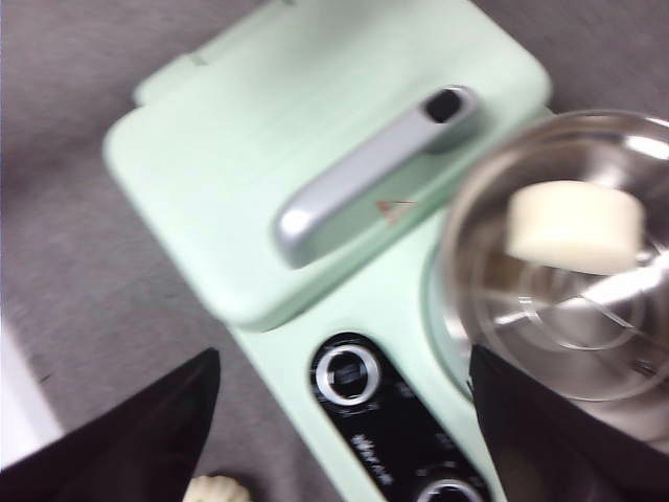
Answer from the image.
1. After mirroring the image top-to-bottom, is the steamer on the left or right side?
Right.
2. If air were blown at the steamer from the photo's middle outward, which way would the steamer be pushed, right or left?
Right.
